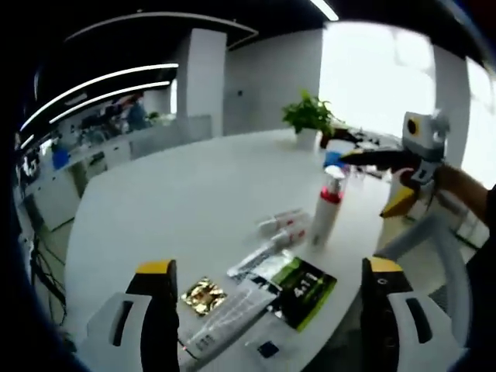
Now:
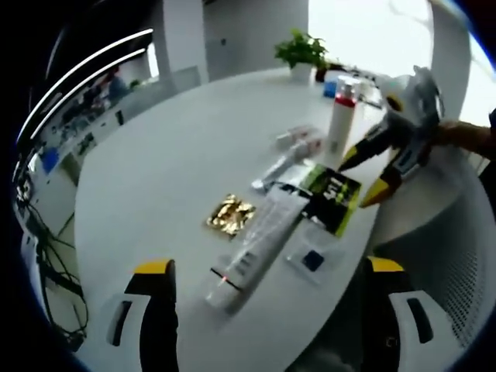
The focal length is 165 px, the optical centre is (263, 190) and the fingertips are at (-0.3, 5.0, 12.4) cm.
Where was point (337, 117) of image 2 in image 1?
[320, 212]
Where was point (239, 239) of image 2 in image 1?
[204, 321]
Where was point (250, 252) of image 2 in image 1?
[210, 335]
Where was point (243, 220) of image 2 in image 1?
[212, 303]
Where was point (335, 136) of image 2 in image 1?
[318, 229]
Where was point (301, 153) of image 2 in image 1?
[283, 243]
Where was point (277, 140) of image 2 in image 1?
[261, 226]
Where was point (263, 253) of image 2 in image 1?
[221, 338]
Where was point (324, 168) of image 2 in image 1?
[301, 262]
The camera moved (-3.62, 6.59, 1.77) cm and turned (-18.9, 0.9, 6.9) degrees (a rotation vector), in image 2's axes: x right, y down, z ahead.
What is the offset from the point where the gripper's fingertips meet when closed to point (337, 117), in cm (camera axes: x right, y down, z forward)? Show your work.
Match in image 1: (320, 212)
Lens distortion: too large to triangulate
Depth by eye ≈ 24.6 cm
Right of the camera ≈ 12.8 cm
Down from the camera ≈ -12.8 cm
Offset = (right, down, depth) − fingertips = (12.8, -12.8, 24.6) − (-0.3, 5.0, 12.4) = (13.1, -17.8, 12.2) cm
Between the fingers? no
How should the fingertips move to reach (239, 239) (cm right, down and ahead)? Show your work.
Match in image 1: (204, 321)
Lens distortion: too large to triangulate
Depth by eye ≈ 18.5 cm
Right of the camera ≈ -2.8 cm
Down from the camera ≈ 5.6 cm
Offset = (right, down, depth) − fingertips = (-2.8, 5.6, 18.5) − (-0.3, 5.0, 12.4) = (-2.5, 0.6, 6.1) cm
Between the fingers? no
